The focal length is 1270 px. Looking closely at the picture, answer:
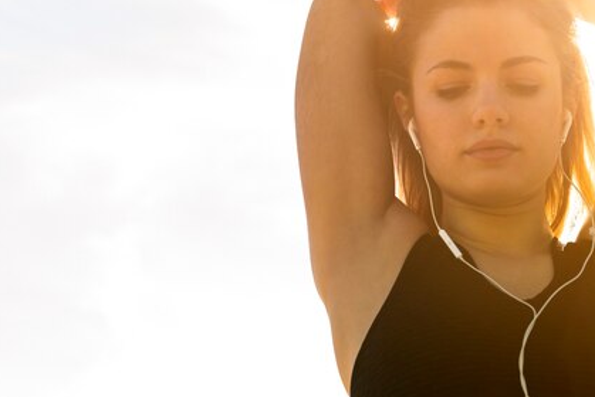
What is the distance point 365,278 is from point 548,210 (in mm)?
535

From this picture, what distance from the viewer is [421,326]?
213cm

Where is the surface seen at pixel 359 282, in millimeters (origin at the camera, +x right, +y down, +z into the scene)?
(113, 151, 2288)

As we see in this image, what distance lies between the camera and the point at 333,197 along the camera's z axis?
7.86ft

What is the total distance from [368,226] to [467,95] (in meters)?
0.30

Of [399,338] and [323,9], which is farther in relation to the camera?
[323,9]

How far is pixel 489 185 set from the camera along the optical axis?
2340 millimetres

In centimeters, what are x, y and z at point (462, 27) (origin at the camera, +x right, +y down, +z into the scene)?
(31, -32, 238)

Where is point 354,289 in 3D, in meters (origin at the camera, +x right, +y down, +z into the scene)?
(0.10, 0.16, 2.29)

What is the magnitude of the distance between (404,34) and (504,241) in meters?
0.46

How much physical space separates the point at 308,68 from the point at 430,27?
0.27m

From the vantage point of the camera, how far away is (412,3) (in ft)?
8.35

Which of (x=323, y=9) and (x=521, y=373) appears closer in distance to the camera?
(x=521, y=373)

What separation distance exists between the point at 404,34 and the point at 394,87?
0.36ft

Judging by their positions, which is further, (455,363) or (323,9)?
(323,9)

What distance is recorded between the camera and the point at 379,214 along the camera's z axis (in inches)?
94.1

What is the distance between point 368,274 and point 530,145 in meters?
0.38

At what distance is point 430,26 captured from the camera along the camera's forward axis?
8.02ft

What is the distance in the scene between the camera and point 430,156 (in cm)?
239

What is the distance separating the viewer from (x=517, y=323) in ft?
7.01

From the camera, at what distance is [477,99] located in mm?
2300
